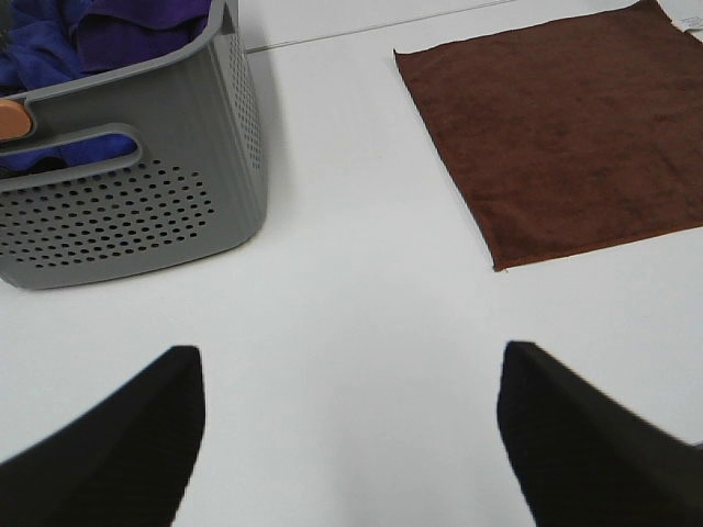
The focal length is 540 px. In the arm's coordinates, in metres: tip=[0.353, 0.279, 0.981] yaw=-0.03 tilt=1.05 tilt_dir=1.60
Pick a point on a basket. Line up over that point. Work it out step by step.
Basket: pixel (181, 200)
Where the gripper would land: below the picture
Error right in the picture ≈ -0.141 m
Error up in the picture ≈ 0.231 m
Picture right, in the arm's axes = (cos(yaw), sin(yaw)) = (cos(-0.03), sin(-0.03)) = (1.000, -0.030)
Picture up, in the arm's axes = (-sin(yaw), cos(yaw)) = (0.030, 1.000)
Move = error right × picture right + error up × picture up = -0.141 × (1.000, -0.030) + 0.231 × (0.030, 1.000) = (-0.134, 0.235) m
New position = tip + move = (0.353, 0.279) + (-0.134, 0.235) = (0.219, 0.514) m
Length of the move = √((-0.134)² + 0.235²) = 0.271 m
Lined up already (within 0.02 m)? 0.271 ≥ 0.02, so no
